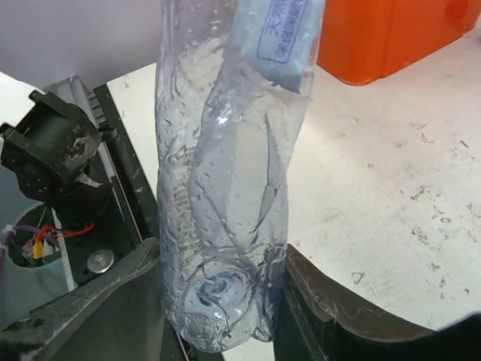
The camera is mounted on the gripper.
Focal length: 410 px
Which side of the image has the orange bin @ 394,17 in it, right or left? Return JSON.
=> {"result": "right"}
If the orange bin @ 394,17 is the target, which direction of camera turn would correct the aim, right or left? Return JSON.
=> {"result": "right"}
